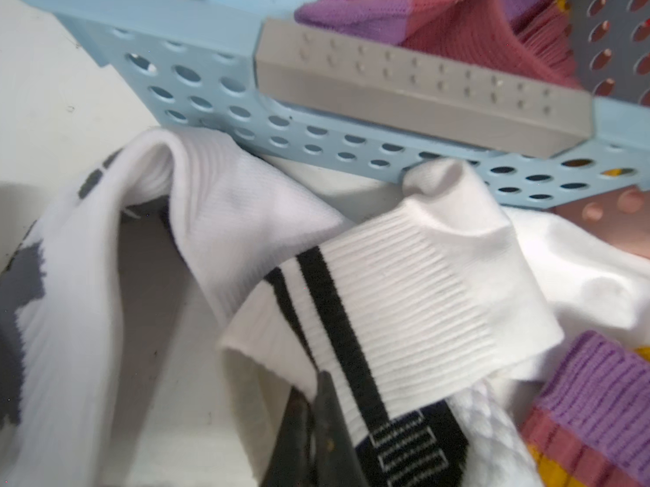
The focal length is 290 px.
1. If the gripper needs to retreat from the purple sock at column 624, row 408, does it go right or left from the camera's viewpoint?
Left.
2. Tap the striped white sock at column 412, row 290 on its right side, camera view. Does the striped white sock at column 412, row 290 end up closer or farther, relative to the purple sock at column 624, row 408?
Farther.
